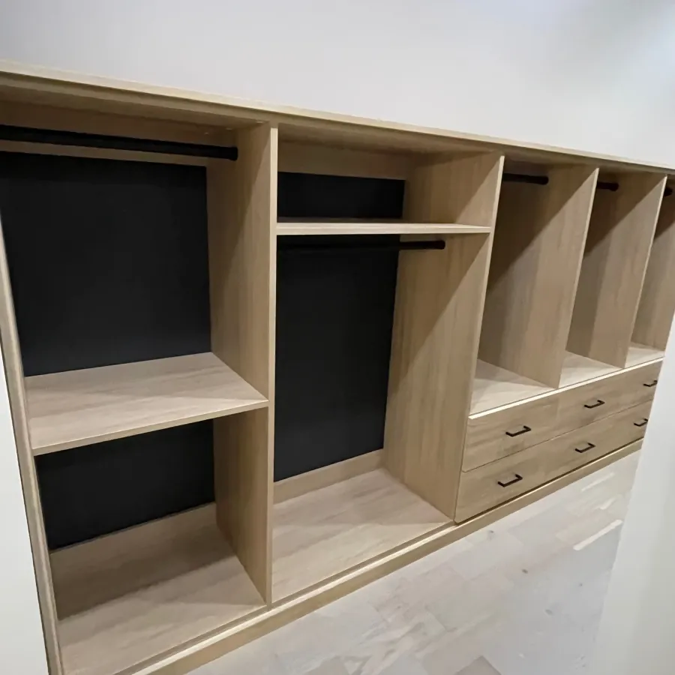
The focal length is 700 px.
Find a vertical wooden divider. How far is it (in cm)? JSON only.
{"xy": [245, 338], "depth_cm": 295.4}
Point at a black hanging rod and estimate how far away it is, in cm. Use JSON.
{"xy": [355, 245], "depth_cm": 327.7}
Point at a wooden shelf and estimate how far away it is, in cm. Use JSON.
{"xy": [131, 400], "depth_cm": 281.3}
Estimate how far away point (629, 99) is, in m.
4.804
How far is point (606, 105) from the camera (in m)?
4.659
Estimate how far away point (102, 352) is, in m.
3.091
